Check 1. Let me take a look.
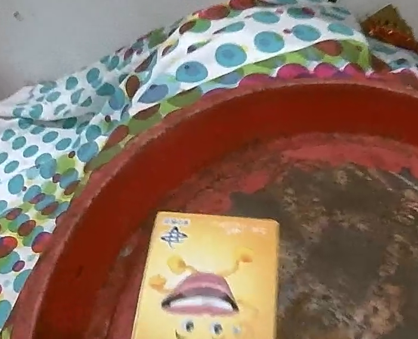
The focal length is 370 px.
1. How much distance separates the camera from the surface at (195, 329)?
11.6 centimeters
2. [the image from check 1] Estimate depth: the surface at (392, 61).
30.3 centimeters
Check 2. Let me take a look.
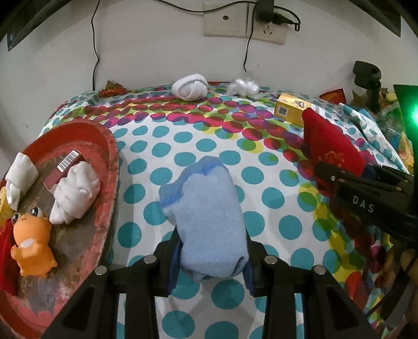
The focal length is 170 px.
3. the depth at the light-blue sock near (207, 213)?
9.4 centimeters
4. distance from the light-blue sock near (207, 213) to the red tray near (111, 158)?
10.4 centimeters
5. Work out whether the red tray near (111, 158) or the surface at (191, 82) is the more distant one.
the surface at (191, 82)
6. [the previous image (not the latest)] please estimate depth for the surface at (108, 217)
15.8 centimeters
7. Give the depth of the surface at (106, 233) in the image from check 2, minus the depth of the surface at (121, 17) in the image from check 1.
-35.9 centimeters
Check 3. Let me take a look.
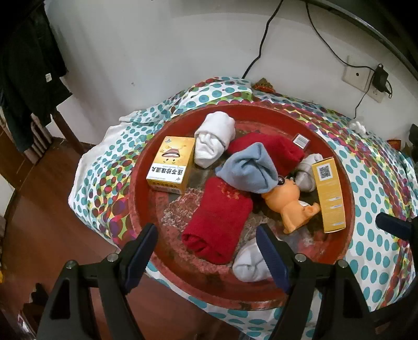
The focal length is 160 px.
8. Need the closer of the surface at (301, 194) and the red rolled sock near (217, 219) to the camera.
the red rolled sock near (217, 219)
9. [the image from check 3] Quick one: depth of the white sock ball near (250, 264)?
12.4 centimeters
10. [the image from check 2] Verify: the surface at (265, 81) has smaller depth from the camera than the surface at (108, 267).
no
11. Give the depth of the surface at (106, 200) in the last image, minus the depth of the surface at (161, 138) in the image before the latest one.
13.3 centimeters
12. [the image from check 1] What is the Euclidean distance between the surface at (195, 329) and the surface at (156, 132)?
9.8 centimeters
